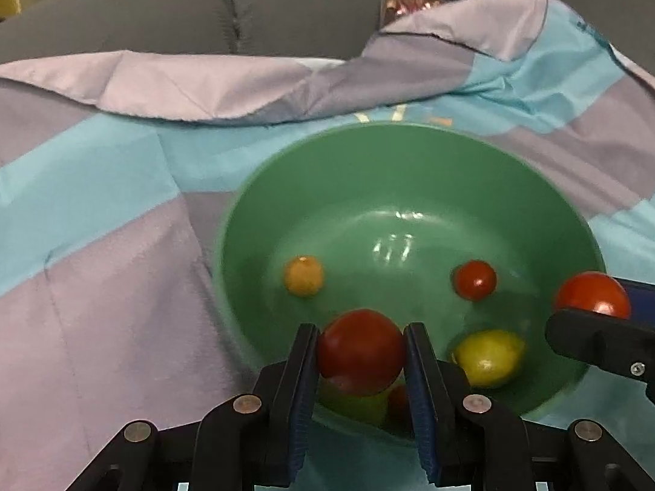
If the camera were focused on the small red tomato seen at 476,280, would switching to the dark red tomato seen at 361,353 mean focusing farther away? No
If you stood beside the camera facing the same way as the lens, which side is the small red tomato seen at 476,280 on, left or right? Right
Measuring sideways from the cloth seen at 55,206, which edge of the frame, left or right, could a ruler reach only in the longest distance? Right
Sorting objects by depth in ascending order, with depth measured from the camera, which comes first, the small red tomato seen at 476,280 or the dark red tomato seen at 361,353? The dark red tomato
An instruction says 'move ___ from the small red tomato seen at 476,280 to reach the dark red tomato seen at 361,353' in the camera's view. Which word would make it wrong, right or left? Right
